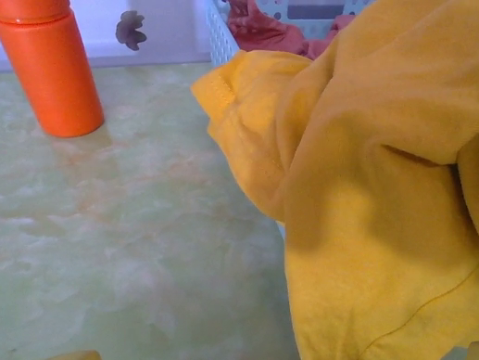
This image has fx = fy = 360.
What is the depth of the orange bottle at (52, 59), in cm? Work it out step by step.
True span: about 5.1 cm
Opposite edges: (16, 74), (84, 48)
Span in pixels = sqrt((84 - 16)^2 + (74 - 48)^2) = 73 px
Distance from the camera = focal length * true span / span in pixels = 360 * 5.1 / 73 = 25.2 cm
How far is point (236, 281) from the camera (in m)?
0.226
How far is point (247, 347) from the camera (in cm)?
19.8
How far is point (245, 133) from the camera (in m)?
0.187
